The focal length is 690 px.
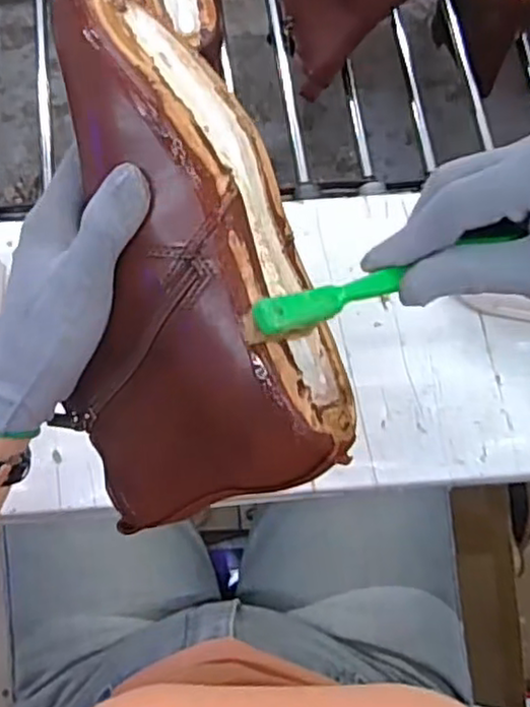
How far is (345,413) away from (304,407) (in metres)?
0.026

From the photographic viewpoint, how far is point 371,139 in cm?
83.6

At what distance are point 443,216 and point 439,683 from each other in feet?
1.457

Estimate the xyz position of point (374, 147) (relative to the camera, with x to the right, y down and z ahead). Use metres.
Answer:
(0.130, -0.254, 0.833)

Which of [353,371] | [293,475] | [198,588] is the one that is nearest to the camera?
[293,475]

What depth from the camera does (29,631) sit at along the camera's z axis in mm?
587

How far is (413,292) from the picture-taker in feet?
0.972

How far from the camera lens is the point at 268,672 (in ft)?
1.480

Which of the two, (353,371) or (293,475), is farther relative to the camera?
(353,371)

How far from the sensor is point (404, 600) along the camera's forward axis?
61.5 cm

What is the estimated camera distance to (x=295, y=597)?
621 millimetres

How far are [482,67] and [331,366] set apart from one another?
504mm

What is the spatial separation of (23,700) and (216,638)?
0.198 meters

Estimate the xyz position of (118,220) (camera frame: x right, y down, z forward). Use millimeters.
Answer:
(-63, -58, 284)

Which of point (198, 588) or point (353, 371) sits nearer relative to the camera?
point (353, 371)

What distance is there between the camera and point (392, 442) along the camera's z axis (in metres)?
0.548

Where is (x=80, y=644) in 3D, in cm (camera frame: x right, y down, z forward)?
(-15.0, 22.9, 57.0)

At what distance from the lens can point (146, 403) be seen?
1.060 ft

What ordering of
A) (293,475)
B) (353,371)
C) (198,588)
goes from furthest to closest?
(198,588) → (353,371) → (293,475)

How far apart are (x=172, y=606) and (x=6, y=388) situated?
0.364 m

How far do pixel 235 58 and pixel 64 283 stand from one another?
24.64 inches

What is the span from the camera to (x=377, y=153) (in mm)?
835
